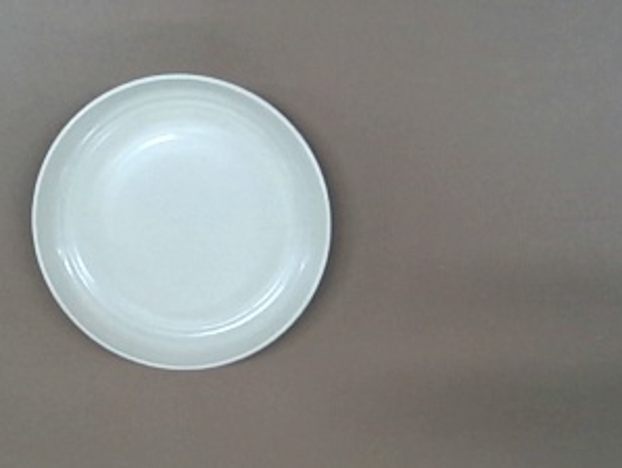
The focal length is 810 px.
How far is the beige plate located at column 184, row 222 from where the picture was taken?
Options: 0.356 metres | 0.851 metres | 0.550 metres
0.550 metres
How far away does point column 186, row 126 sit from the point where this was shot?
Options: 0.325 metres | 0.538 metres
0.538 metres
Please determine how far apart the beige plate located at column 184, row 222 and point column 186, row 126 are.
Options: 0.014 metres | 0.065 metres | 0.030 metres
0.065 metres
Depth of point column 21, row 1 from the viewer?
Options: 0.232 metres | 0.528 metres | 0.350 metres
0.528 metres
Distance of point column 9, row 189 relative to point column 157, row 222?
Options: 0.050 metres | 0.106 metres | 0.073 metres | 0.154 metres
0.106 metres
